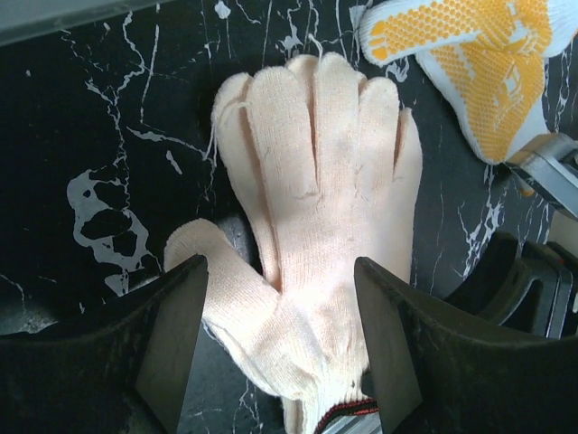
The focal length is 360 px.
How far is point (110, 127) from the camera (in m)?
0.129
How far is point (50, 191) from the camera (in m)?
0.122
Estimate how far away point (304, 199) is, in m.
0.170
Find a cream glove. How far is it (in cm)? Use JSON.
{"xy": [312, 136], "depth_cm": 16.9}
